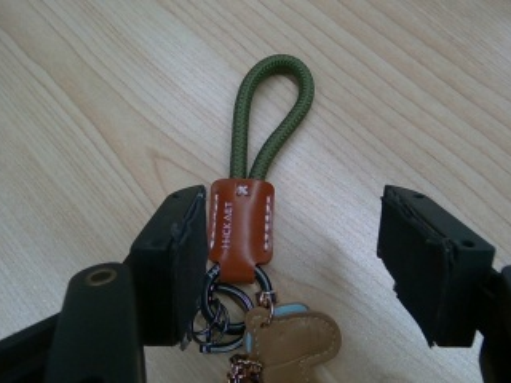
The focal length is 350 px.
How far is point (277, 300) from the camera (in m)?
0.133
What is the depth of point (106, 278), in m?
0.067
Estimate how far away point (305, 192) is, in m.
0.148
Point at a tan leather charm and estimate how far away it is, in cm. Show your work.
Location: (243, 197)
Edge pixels: (239, 281), (242, 179)
Apparent span = sqrt((242 - 239)**2 + (281 - 179)**2) = 102 px
Physical span ~ 3.9 cm
Distance from the camera = focal length * physical span / apparent span = 350 * 3.9 / 102 = 13.4 cm
